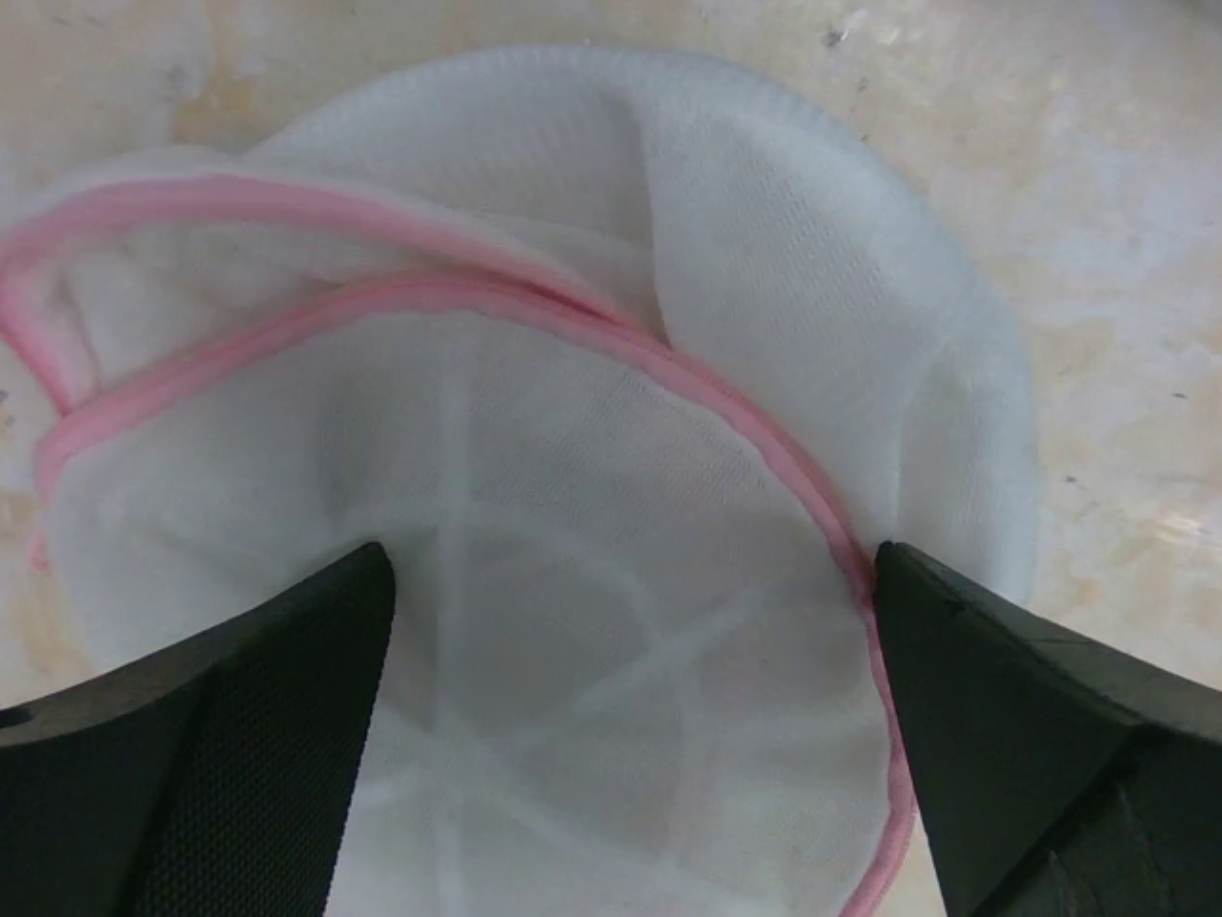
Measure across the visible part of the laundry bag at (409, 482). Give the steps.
True span ≈ 18.9 cm
Edges: (37, 482), (1033, 482)
Span in pixels = 1033 - 37 = 996 px
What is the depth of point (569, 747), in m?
0.166
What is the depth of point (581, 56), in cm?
13.3
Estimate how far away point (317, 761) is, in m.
0.112
